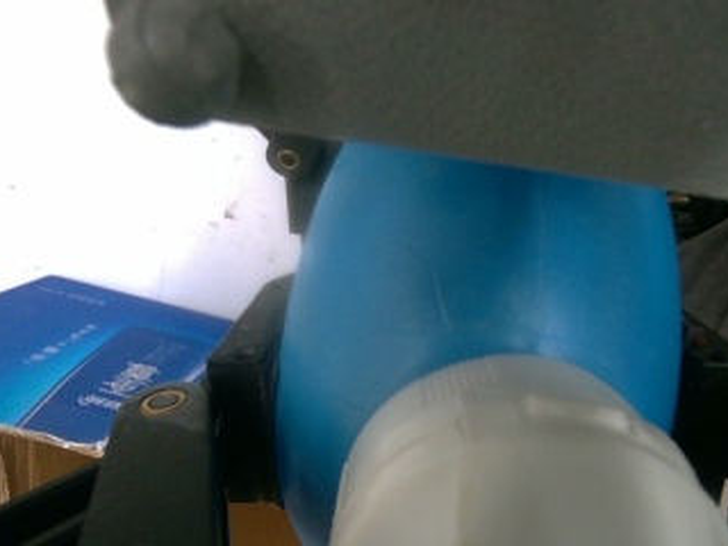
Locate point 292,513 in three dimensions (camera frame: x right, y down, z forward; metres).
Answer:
(-0.011, 0.038, 0.079)

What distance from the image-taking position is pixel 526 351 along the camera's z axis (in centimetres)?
6.4

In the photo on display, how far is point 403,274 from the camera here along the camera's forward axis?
70 mm

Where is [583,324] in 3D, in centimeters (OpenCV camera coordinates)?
(3.0, 0.7, 6.6)

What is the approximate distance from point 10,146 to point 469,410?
1.361ft

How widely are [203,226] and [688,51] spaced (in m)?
0.356

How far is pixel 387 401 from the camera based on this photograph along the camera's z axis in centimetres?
6.5

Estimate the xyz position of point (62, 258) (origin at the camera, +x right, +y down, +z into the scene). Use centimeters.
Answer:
(-22.3, -1.1, 38.4)

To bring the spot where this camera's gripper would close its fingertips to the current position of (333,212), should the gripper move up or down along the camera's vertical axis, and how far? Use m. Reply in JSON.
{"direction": "up", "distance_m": 0.017}

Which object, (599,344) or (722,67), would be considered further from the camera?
(599,344)

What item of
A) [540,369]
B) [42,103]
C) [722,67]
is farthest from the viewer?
[42,103]

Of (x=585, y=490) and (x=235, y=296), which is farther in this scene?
(x=235, y=296)

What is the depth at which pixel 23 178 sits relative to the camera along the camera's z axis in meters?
0.369

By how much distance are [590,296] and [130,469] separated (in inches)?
2.46

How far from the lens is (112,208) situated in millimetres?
368

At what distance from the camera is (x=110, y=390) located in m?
0.273

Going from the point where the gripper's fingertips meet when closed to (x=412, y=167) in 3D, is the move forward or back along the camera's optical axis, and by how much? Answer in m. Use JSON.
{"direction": "back", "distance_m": 0.040}

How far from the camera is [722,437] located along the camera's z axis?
2.89 inches

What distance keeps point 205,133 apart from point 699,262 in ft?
1.283

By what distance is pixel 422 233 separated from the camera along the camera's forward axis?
7.0cm

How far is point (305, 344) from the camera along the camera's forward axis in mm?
75

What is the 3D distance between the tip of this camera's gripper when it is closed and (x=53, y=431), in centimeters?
21.3

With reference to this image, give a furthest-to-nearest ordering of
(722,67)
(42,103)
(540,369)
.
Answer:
(42,103), (540,369), (722,67)

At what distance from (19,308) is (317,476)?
33.3 cm

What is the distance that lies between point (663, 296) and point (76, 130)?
15.20 inches

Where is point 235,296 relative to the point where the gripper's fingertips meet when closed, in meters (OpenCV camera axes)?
(-0.114, 0.010, 0.267)

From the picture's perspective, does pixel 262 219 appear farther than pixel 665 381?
Yes
